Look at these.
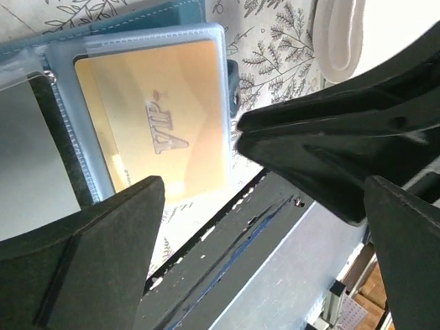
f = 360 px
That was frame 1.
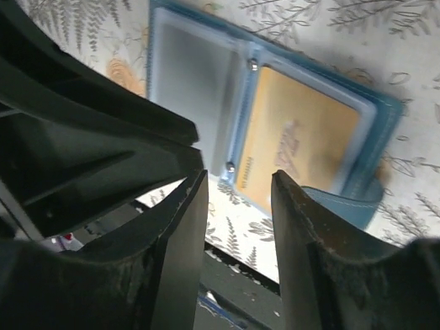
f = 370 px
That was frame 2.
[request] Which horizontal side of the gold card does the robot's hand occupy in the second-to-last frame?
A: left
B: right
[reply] B: right
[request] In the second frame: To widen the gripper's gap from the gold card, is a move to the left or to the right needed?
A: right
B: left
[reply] B: left
